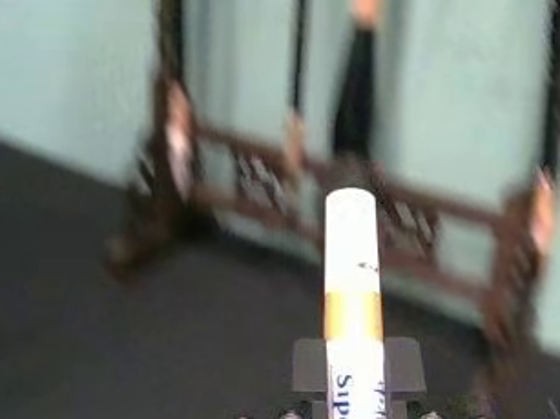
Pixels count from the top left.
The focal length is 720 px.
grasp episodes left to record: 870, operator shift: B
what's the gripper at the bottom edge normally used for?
It's used to grasp and hold objects so they can be picked up and moved.

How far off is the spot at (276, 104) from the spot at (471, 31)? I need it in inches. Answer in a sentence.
The spot at (471, 31) and the spot at (276, 104) are 6.1 inches apart.

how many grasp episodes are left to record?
There are 870 grasp episodes left to record.

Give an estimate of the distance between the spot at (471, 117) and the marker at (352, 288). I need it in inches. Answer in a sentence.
The real-world distance between the spot at (471, 117) and the marker at (352, 288) is approximately 10.8 inches.

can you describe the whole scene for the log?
A white cylindrical tube with an orange band and dark lettering stands upright in the foreground, at the gripper. Behind it, out of focus, is a dark brown wooden frame with some black upright parts. The floor is dark and the wall is pale blue-green.

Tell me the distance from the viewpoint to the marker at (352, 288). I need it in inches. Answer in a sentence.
The distance between the camera and the marker at (352, 288) comes out to 6.6 inches.

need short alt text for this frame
White tube with orange band, blurry wooden frame behind

